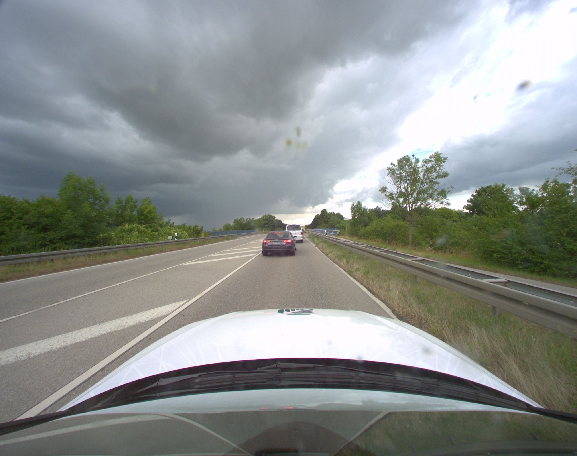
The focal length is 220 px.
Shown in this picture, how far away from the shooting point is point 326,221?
68.4 m

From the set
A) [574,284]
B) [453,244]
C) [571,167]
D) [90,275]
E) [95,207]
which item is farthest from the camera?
[95,207]

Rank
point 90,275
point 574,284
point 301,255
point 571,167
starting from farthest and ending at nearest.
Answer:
point 301,255 → point 90,275 → point 571,167 → point 574,284

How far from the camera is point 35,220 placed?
40.7ft

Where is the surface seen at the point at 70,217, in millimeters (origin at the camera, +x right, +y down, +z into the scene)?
(-12654, -525, 12275)

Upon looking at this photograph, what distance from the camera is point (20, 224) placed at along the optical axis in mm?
11313

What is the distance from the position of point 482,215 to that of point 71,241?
72.7 ft

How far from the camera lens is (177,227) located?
26.4 meters

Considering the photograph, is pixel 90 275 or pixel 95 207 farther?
pixel 95 207

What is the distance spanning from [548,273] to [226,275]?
980 centimetres

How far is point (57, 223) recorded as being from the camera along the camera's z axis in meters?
12.9

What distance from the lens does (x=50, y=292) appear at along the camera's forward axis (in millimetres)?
5425

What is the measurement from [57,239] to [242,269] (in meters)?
12.7

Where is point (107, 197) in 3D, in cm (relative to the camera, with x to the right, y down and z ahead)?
(-1226, -190, 1433)

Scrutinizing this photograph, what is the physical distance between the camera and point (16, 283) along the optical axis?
6408 mm

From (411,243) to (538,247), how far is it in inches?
437

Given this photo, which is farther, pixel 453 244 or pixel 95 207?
pixel 95 207

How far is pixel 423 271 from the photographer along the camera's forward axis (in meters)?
4.24

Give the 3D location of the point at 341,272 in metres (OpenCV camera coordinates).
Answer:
(1.63, 1.49, 7.14)

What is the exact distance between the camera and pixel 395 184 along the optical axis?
1503 centimetres

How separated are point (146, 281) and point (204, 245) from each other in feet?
49.6

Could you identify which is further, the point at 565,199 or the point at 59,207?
the point at 59,207

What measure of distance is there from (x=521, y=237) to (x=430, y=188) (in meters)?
6.12
